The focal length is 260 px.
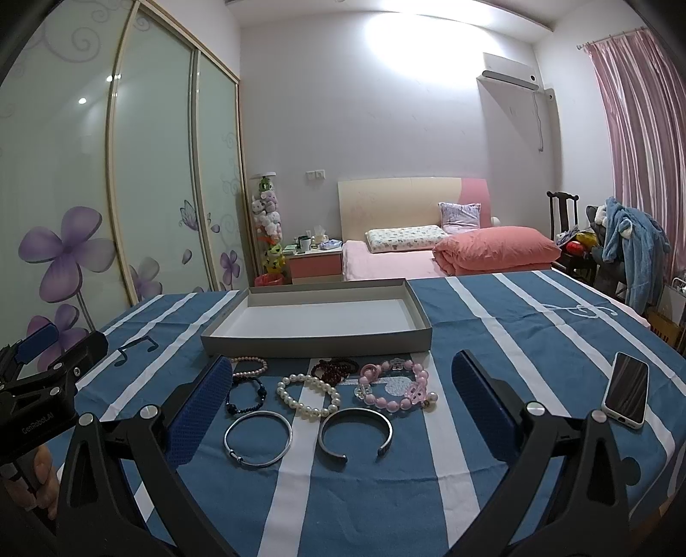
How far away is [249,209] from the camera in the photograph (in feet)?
7.808

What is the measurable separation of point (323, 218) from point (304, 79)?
1.436 metres

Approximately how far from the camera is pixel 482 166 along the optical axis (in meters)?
2.237

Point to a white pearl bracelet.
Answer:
[308, 395]

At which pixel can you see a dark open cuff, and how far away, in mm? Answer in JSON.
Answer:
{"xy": [355, 433], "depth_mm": 219}

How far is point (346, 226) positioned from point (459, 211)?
1.059 metres

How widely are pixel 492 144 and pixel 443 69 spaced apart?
3.107 ft

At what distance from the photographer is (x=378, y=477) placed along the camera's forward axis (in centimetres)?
16.8

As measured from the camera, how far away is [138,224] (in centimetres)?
96.8

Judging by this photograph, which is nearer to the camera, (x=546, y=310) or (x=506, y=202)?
(x=546, y=310)

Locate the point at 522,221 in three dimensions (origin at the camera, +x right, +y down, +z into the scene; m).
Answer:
(1.967, -0.627, 2.380)

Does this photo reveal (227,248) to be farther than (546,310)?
Yes

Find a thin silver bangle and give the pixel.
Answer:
[257, 437]

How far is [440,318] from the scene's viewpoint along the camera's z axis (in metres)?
0.411

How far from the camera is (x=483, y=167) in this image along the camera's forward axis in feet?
7.346

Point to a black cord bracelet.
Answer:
(245, 396)

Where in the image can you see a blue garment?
(635, 244)

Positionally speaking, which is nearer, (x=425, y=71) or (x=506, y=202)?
(x=425, y=71)

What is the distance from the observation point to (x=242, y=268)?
220.9cm

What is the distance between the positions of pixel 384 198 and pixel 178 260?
176.0 centimetres

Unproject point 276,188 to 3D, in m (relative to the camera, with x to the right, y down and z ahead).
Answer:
(-0.628, -0.848, 2.341)

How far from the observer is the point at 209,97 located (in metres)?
1.504

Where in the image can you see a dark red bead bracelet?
(337, 367)
